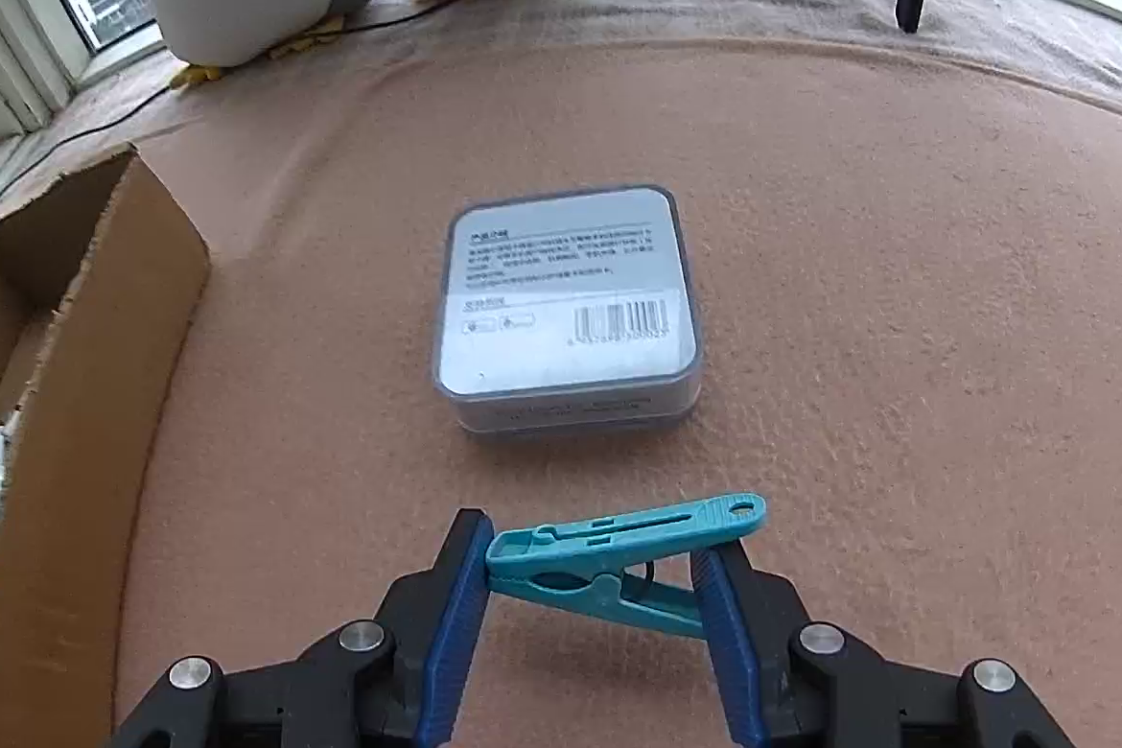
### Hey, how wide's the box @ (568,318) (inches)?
Approx. 3 inches.

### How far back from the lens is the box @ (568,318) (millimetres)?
Approx. 151 millimetres.

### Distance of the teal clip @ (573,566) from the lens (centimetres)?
Approx. 10 centimetres.

